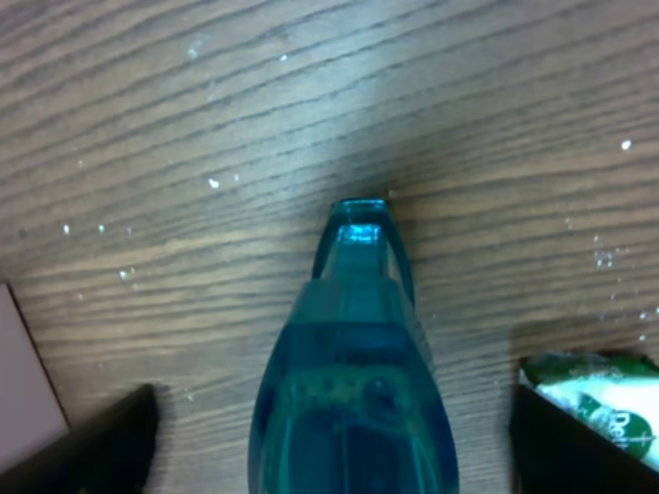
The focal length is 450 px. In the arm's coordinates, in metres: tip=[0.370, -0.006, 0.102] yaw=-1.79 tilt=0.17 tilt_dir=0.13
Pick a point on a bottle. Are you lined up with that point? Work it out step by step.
Bottle: at (349, 431)
Spot straight below the gripper: (343, 256)
Error right in the image ≈ 0.005 m
Error up in the image ≈ 0.014 m, after correcting for the viewing angle (in raw pixels, the point is below the landing spot)
Image right, in the arm's axes = (cos(yaw), sin(yaw)) = (cos(-1.79), sin(-1.79)) = (-0.217, -0.976)
Image up, in the arm's axes = (-sin(yaw), cos(yaw)) = (0.976, -0.217)
Move = error right · image right + error up · image up = 0.005 · (-0.217, -0.976) + 0.014 · (0.976, -0.217) = (0.013, -0.008) m
New position = tip + move = (0.370, -0.006) + (0.013, -0.008) = (0.383, -0.014) m
Length of the move = √(0.013² + (-0.008)²) = 0.015 m
Lined up (within 0.02 m)? 0.015 < 0.02, so yes
